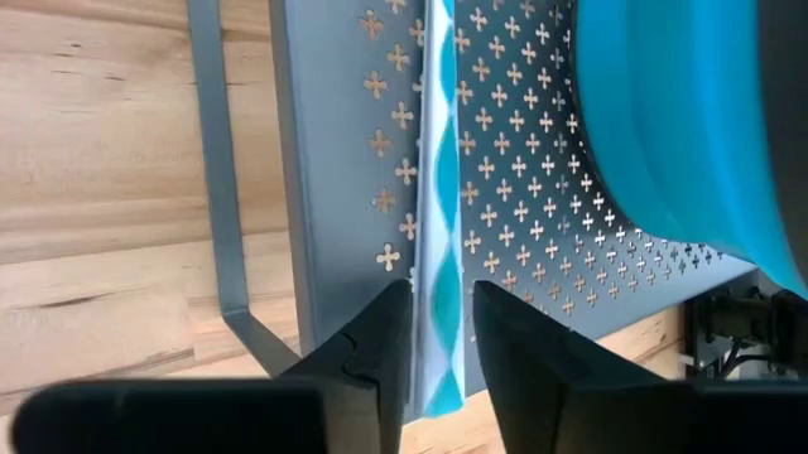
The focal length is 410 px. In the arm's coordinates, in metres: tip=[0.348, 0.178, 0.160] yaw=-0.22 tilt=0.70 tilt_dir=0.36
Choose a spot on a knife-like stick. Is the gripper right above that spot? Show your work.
Knife-like stick: at (439, 240)
Going straight down, the gripper lands at: (435, 300)
Offset right in the image ≈ 0.002 m
Offset up in the image ≈ 0.017 m
Image right, in the arm's axes = (cos(yaw), sin(yaw)) = (cos(-0.22), sin(-0.22)) = (0.976, -0.218)
Image up, in the arm's axes = (-sin(yaw), cos(yaw)) = (0.218, 0.976)
Move = offset right × image right + offset up × image up = 0.002 × (0.976, -0.218) + 0.017 × (0.218, 0.976) = (0.006, 0.016) m
Target = tip + move = (0.348, 0.178) + (0.006, 0.016) = (0.354, 0.194) m
Distance to move = √(0.006² + 0.016²) = 0.017 m
Lined up (within 0.02 m)? 0.017 < 0.02, so yes
